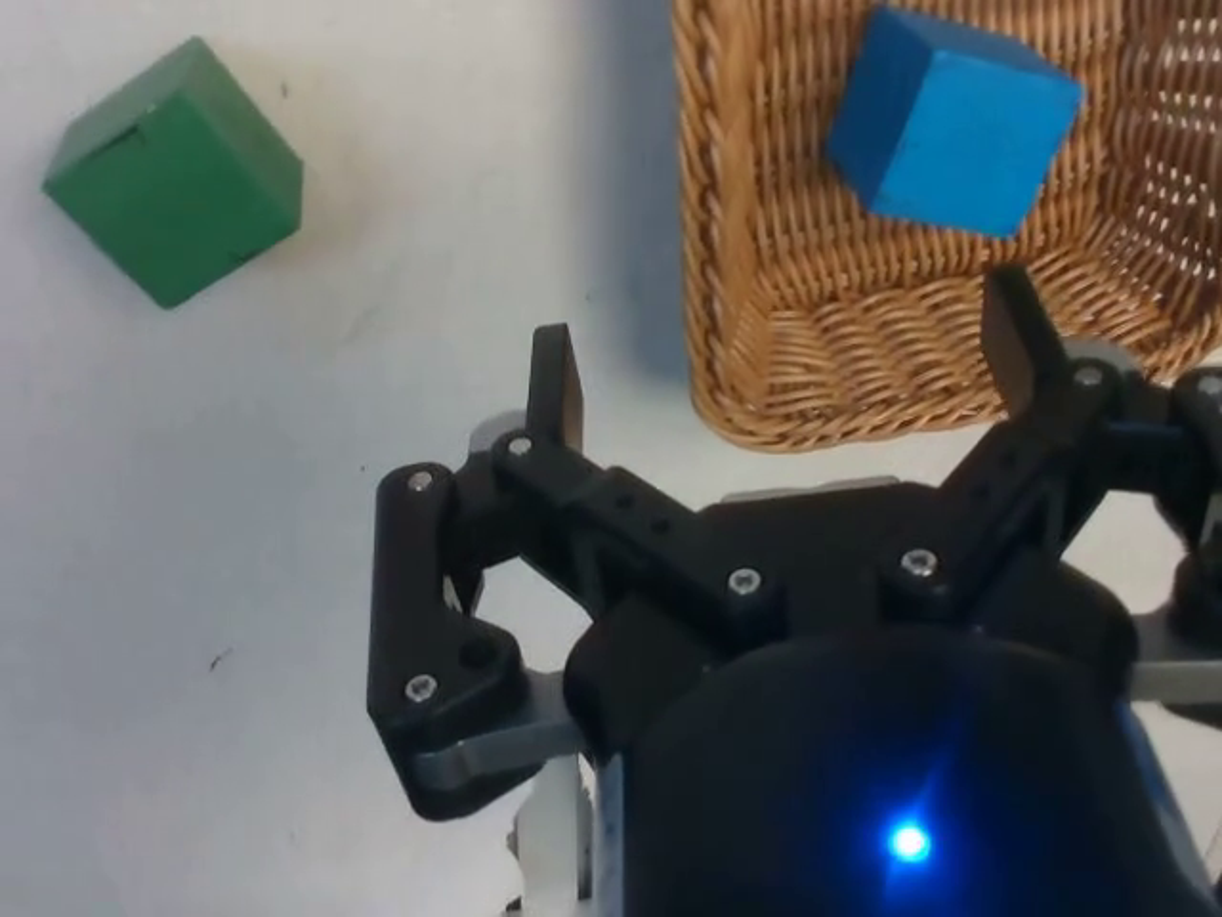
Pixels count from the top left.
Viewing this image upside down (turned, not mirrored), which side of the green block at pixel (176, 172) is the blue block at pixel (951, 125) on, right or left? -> left
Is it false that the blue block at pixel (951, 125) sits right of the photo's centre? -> no
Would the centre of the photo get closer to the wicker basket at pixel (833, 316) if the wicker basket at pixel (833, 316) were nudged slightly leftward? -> yes
